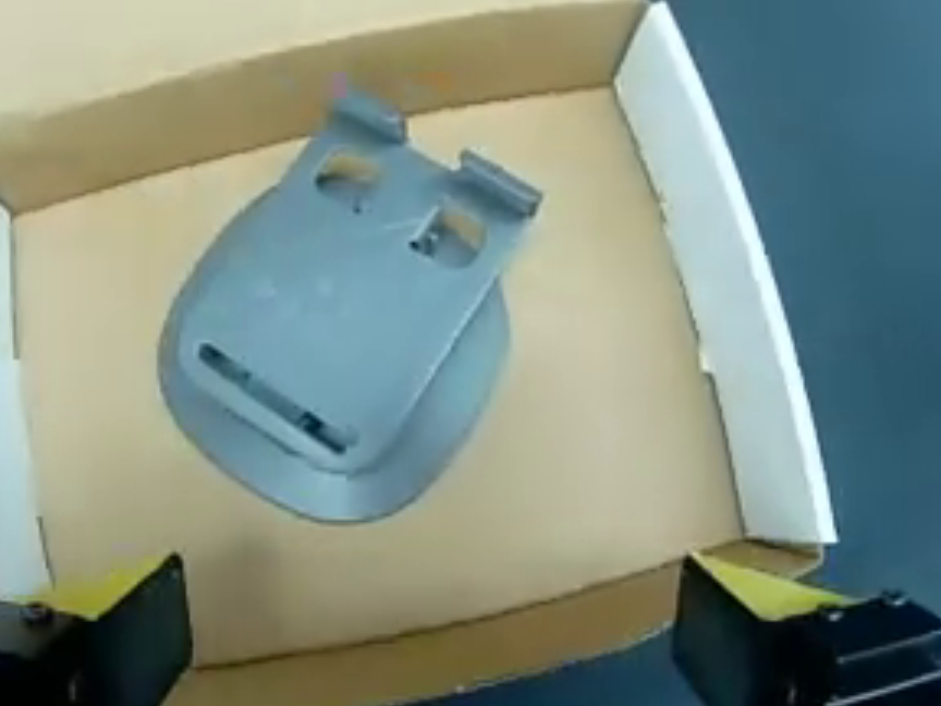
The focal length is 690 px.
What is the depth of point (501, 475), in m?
0.176
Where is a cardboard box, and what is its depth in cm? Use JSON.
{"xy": [351, 681], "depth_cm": 14.5}
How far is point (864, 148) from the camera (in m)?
0.200
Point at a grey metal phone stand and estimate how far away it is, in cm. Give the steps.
Location: (338, 344)
Edges: (252, 495), (437, 161)
Apparent size = sqrt((437 - 252)^2 + (495 - 161)^2) = 382 px
Real size: about 10.0 cm
Distance from the camera = focal length * real size / apparent size = 690 * 10.0 / 382 = 18.1 cm
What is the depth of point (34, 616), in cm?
7.4
